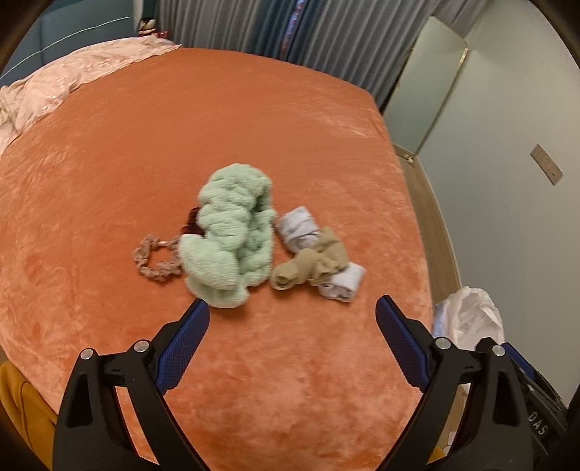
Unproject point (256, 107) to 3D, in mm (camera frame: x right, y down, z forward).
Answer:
(-103, -387, 591)

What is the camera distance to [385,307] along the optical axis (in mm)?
101

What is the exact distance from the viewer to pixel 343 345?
268 millimetres

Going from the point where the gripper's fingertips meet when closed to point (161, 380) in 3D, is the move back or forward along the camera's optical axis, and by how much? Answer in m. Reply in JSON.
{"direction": "back", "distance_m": 0.074}

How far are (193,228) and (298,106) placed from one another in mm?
592

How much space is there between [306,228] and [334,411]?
0.824 feet

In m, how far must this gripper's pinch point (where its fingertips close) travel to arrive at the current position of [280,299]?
0.17

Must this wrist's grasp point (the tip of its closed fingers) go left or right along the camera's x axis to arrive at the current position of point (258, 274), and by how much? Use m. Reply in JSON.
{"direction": "left", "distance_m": 0.040}

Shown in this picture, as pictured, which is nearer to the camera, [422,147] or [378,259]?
[378,259]

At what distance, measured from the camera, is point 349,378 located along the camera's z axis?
24.1 centimetres

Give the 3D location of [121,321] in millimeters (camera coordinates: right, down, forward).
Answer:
(-209, 107, 202)

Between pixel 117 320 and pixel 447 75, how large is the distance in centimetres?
245.7

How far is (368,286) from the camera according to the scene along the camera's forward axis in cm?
33.3

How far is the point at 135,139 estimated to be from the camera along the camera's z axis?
0.39m

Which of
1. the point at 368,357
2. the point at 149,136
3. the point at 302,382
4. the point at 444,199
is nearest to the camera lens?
the point at 302,382

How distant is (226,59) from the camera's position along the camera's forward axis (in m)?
0.91

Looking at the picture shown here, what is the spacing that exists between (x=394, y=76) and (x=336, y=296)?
1977mm

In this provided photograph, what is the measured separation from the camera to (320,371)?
0.24 m

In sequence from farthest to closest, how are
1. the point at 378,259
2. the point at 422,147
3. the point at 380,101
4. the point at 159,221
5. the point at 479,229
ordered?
1. the point at 422,147
2. the point at 380,101
3. the point at 479,229
4. the point at 378,259
5. the point at 159,221

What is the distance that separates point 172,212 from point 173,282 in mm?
117

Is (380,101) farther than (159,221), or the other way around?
(380,101)

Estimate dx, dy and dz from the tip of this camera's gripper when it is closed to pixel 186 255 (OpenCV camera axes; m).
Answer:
(-0.106, -0.014, 0.078)

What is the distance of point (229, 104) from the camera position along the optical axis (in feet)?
1.86

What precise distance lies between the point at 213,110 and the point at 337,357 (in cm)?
64.0

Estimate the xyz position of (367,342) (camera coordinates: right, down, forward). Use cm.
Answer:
(10.9, 15.1, 27.8)

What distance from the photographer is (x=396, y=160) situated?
2.101 ft
